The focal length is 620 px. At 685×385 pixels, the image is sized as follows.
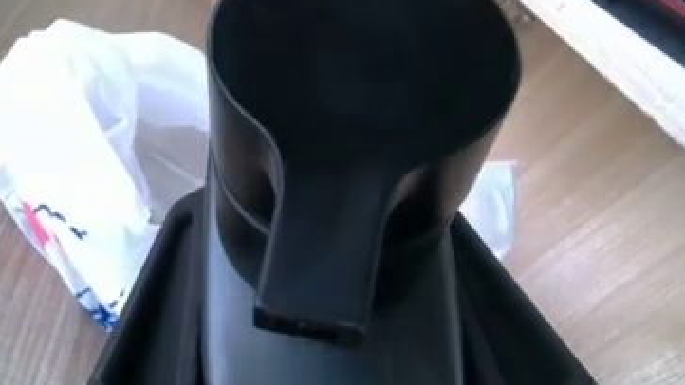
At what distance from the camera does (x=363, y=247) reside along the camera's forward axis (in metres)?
0.066

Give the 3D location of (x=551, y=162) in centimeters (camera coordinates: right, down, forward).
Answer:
(17.7, -2.5, 56.9)

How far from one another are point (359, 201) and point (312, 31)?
0.023 m

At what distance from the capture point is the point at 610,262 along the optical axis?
0.490 m

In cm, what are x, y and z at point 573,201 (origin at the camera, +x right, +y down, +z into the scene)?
(18.6, 0.9, 53.9)

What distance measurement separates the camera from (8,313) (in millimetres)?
265

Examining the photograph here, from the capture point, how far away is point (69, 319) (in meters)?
0.287

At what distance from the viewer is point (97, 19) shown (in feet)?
1.763

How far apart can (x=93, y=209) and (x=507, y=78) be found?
217 mm

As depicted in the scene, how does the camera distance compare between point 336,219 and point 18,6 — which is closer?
point 336,219

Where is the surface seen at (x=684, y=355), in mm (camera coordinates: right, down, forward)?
(213, 104, 416)

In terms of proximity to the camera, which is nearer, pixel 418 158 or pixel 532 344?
pixel 418 158

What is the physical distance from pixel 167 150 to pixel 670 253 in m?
0.357

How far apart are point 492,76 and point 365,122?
0.016 m

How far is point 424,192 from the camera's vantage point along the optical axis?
7.5cm

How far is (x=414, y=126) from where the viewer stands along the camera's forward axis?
0.236 feet

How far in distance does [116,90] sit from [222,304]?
0.905ft

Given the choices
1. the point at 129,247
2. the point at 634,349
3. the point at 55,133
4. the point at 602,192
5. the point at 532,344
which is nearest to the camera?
the point at 532,344

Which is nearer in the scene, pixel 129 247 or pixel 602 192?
pixel 129 247

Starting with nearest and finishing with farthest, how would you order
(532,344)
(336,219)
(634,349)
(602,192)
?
(336,219) → (532,344) → (634,349) → (602,192)

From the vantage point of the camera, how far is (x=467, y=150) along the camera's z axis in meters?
0.072

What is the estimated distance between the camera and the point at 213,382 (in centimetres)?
8.0

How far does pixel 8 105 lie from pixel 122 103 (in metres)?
0.063
